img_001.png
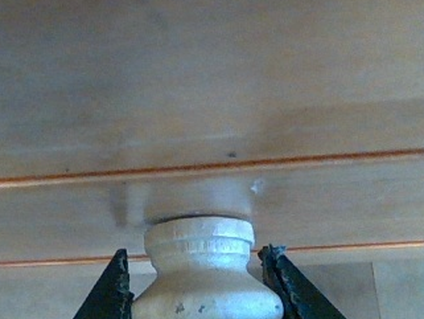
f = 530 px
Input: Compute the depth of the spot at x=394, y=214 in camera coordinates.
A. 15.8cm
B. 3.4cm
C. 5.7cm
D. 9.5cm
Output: D.
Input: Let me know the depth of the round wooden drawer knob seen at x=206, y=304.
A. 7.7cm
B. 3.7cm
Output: A.
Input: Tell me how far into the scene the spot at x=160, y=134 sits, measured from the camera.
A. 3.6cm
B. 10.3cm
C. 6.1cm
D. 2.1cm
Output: C.
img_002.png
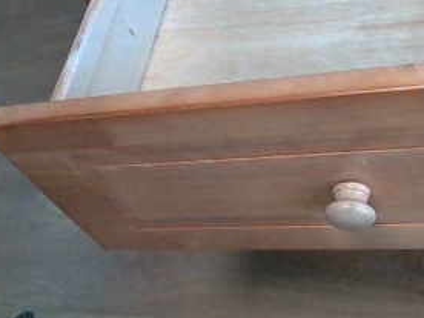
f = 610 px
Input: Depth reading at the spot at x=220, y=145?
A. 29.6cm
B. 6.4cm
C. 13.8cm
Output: A.
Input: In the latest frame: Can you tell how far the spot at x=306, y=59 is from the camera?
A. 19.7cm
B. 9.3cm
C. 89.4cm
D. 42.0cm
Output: D.
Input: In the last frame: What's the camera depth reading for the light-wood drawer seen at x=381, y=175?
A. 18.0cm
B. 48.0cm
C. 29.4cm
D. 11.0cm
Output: C.
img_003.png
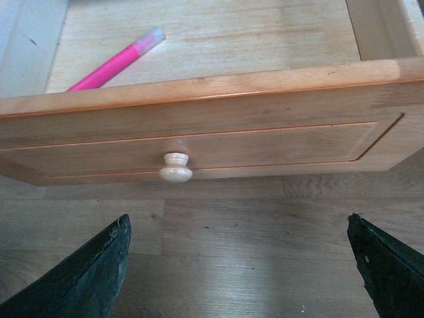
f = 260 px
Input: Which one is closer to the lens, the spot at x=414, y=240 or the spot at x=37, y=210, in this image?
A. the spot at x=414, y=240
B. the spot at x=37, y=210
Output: A.
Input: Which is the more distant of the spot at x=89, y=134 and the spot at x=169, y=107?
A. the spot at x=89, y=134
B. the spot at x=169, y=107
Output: A.
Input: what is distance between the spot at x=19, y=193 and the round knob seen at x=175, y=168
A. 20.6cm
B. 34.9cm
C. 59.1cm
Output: C.
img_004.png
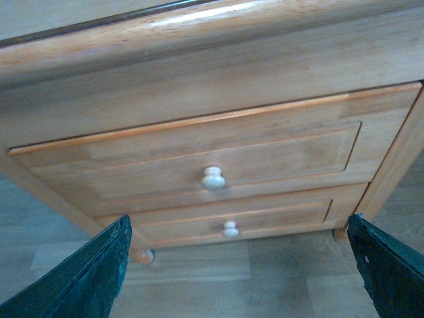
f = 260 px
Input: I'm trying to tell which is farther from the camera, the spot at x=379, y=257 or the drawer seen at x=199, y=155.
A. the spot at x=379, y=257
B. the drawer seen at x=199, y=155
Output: B.
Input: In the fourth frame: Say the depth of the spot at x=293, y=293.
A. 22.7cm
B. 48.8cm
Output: B.
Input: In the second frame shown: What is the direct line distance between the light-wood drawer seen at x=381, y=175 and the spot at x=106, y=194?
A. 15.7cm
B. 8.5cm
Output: A.
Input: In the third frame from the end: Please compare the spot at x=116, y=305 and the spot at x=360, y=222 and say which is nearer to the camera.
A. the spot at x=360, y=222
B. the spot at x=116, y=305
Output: A.
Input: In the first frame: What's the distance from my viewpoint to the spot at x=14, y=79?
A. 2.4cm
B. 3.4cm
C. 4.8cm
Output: C.
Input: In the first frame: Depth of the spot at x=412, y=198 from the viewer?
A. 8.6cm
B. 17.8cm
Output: A.
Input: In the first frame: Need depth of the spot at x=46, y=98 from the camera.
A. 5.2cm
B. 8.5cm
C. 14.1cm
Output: A.
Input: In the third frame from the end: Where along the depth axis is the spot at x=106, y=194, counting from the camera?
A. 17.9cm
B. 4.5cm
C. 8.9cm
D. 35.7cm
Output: D.
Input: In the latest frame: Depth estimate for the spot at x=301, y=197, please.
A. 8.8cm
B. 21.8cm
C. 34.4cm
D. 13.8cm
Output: C.
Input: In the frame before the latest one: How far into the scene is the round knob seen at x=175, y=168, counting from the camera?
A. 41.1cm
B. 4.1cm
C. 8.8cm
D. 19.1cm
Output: D.
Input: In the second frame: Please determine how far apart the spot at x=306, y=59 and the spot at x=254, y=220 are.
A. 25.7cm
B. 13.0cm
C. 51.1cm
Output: B.
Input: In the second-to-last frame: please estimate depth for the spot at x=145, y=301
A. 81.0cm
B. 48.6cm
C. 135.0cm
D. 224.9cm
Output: B.
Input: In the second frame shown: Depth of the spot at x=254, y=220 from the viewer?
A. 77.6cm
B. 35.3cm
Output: B.
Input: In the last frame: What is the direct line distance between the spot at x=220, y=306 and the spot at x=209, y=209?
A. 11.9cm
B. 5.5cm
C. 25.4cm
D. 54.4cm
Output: C.
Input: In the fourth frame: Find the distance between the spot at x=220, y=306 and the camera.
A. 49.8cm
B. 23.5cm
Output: A.
